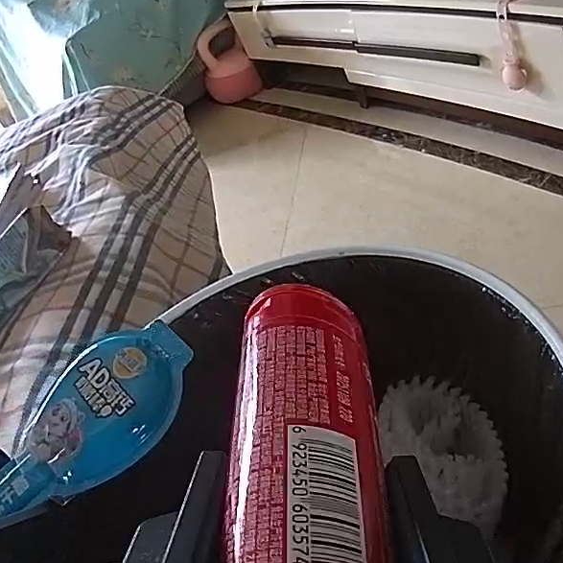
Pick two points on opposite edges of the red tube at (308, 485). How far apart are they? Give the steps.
True span ≈ 2.8 cm
Edge pixels: (225, 496), (380, 476)
Span in the image = sqrt((380 - 225)^2 + (496 - 476)^2) = 156 px
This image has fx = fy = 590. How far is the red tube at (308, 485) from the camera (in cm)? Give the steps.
Depth = focal length * true span / span in the image = 590 * 2.8 / 156 = 10.6 cm
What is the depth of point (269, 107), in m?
1.622
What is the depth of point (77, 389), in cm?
16.5
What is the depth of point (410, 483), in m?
0.106
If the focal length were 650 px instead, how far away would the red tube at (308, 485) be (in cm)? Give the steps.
Depth = focal length * true span / span in the image = 650 * 2.8 / 156 = 11.7 cm
